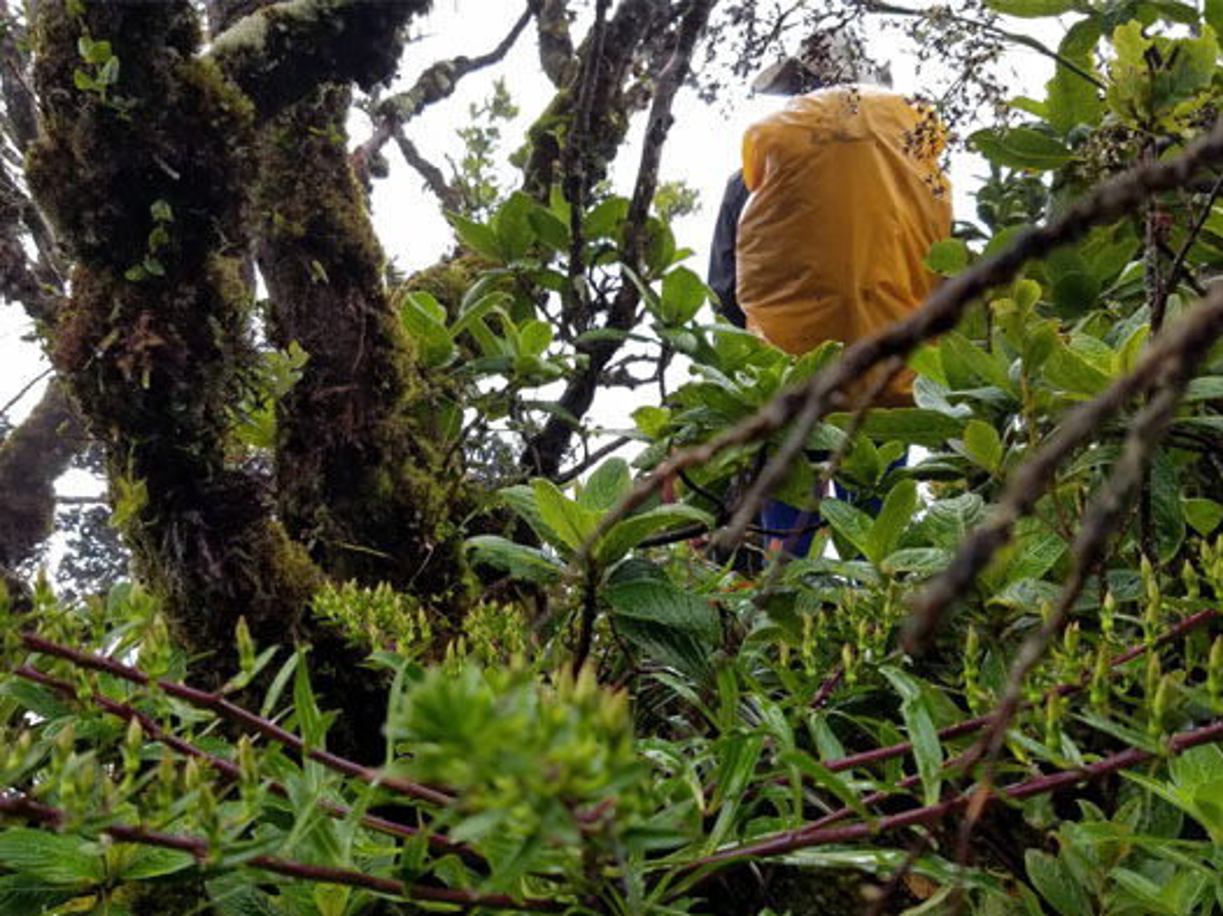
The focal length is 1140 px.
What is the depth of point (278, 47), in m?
1.727
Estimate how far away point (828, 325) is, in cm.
261.6
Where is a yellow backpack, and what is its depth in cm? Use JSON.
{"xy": [839, 220], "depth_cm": 260.2}
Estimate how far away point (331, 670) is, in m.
1.431
